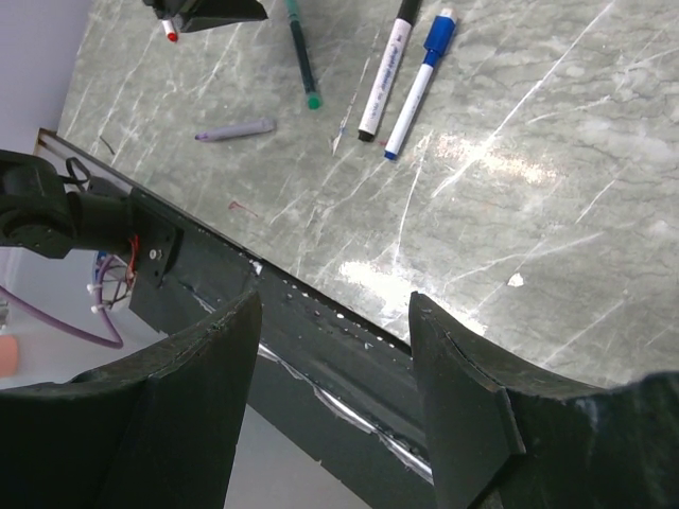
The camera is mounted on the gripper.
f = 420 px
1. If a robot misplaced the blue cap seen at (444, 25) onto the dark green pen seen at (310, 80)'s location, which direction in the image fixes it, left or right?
right
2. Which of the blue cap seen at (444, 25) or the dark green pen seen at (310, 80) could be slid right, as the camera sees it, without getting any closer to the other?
the blue cap
